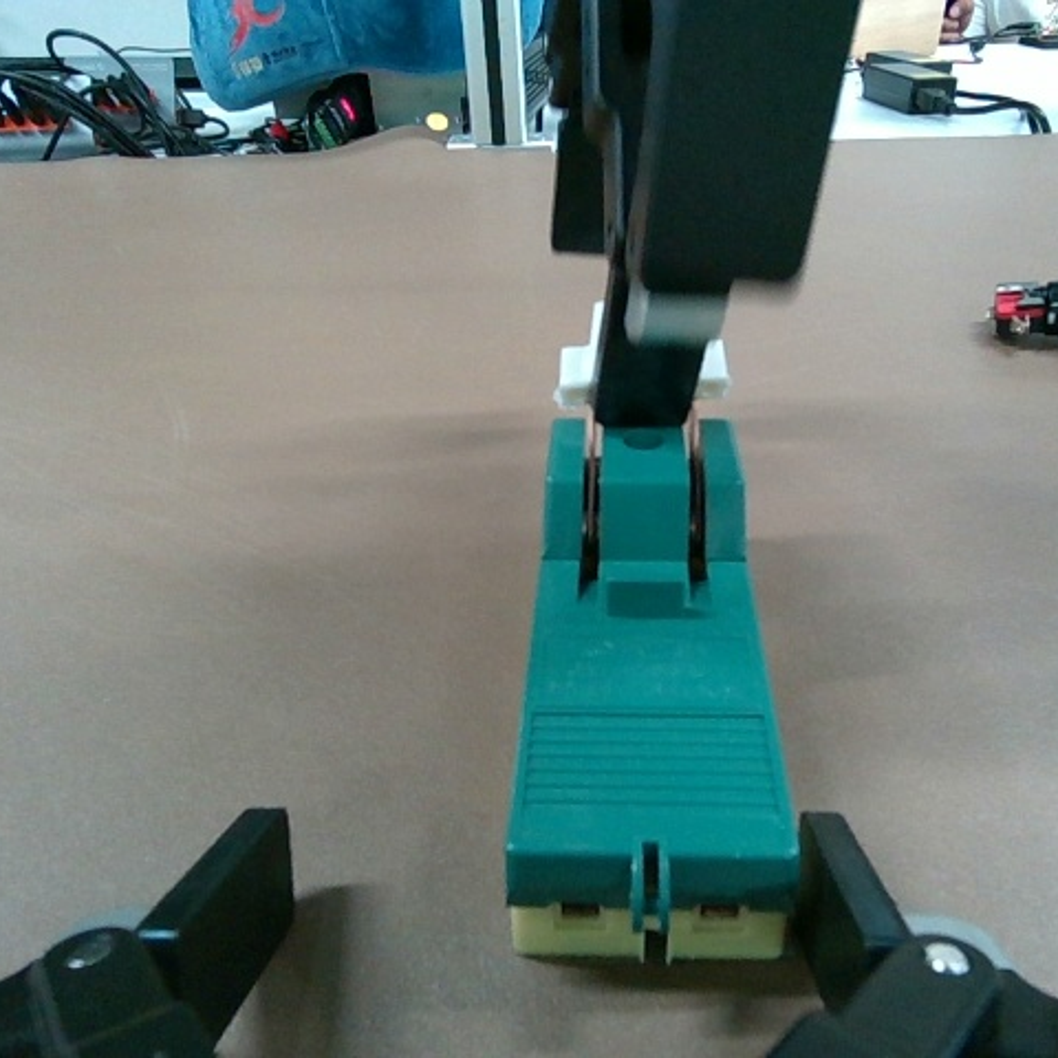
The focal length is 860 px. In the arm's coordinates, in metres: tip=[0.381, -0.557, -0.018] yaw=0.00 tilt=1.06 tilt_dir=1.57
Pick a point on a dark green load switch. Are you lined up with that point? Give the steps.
Dark green load switch: at (649, 686)
Spot straight below the gripper: (541, 861)
Offset right in the picture ≈ 0.021 m
Offset up in the picture ≈ 0.008 m
Picture right, in the arm's axes = (cos(yaw), sin(yaw)) = (cos(0.00), sin(0.00)) = (1.000, 0.000)
Picture up, in the arm's axes = (-sin(yaw), cos(yaw)) = (0.000, 1.000)
Move = offset right · picture right + offset up · picture up = 0.021 · (1.000, 0.000) + 0.008 · (0.000, 1.000) = (0.021, 0.008) m
New position = tip + move = (0.381, -0.557) + (0.021, 0.008) = (0.402, -0.549) m
Length of the move = √(0.021² + 0.008²) = 0.022 m
Lined up (within 0.02 m)? 0.022 ≥ 0.02, so no
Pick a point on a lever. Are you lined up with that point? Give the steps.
Lever: at (578, 378)
Spot straight below the gripper: (541, 861)
Offset right in the picture ≈ 0.009 m
Offset up in the picture ≈ 0.086 m
Picture right, in the arm's axes = (cos(yaw), sin(yaw)) = (cos(0.00), sin(0.00)) = (1.000, 0.000)
Picture up, in the arm's axes = (-sin(yaw), cos(yaw)) = (0.000, 1.000)
Move = offset right · picture right + offset up · picture up = 0.009 · (1.000, 0.000) + 0.086 · (0.000, 1.000) = (0.009, 0.086) m
New position = tip + move = (0.381, -0.557) + (0.009, 0.086) = (0.390, -0.471) m
Length of the move = √(0.009² + 0.086²) = 0.086 m
Lined up (within 0.02 m)? 0.086 ≥ 0.02, so no
